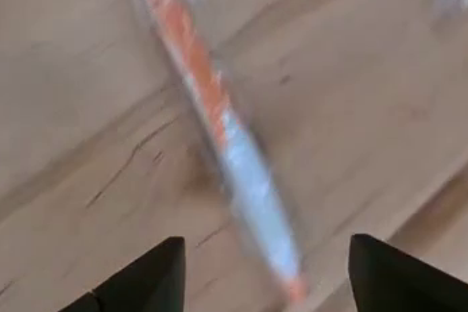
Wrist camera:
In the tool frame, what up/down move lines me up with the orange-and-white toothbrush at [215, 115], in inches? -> Up 1 inch.
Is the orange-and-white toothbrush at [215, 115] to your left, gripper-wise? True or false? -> True.
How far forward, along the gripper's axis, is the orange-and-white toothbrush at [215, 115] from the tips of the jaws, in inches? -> 2 inches.
